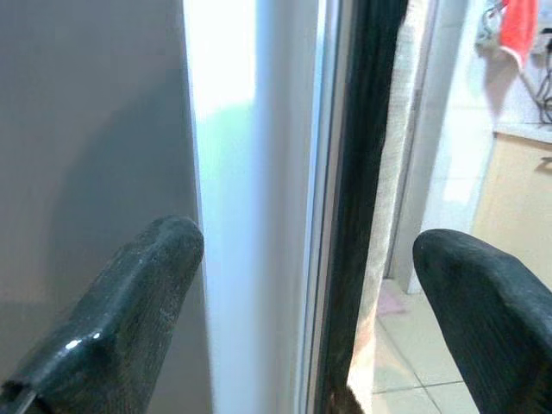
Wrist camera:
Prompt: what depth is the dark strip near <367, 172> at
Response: 11.0 cm

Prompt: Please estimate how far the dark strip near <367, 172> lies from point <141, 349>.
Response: 7.9 cm

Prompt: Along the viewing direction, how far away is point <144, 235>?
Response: 8.6 cm

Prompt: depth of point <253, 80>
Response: 12.1 cm

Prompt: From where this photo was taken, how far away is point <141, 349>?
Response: 6.8 cm

